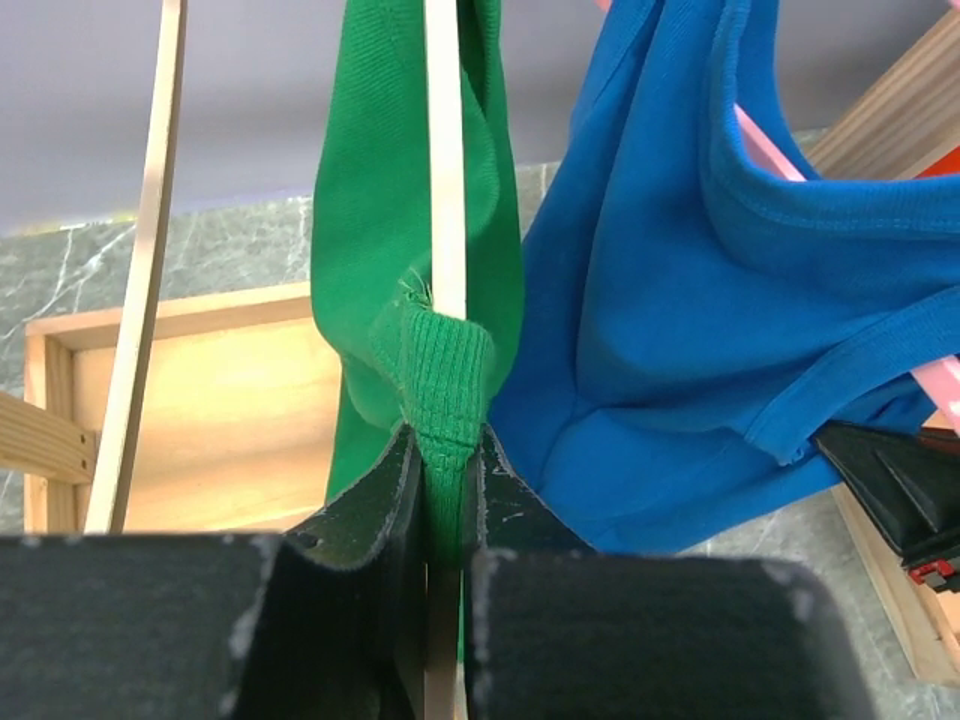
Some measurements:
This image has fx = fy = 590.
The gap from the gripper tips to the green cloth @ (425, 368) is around 0.035 meters.
